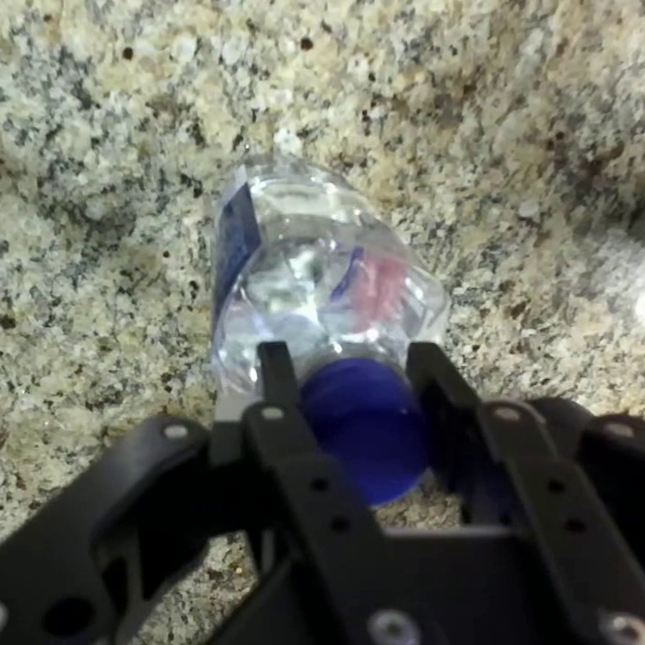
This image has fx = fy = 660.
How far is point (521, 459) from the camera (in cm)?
10.6
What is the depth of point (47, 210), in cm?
29.5
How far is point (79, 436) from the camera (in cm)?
34.6
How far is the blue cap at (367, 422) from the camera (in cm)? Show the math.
Real size ≈ 3.3 cm
Opposite edges: (336, 362), (405, 493)
Size in the image = √((405 − 336)² + (493 − 362)²) = 148 px
Depth = focal length × real size / size in the image = 660 × 3.3 / 148 = 14.7 cm
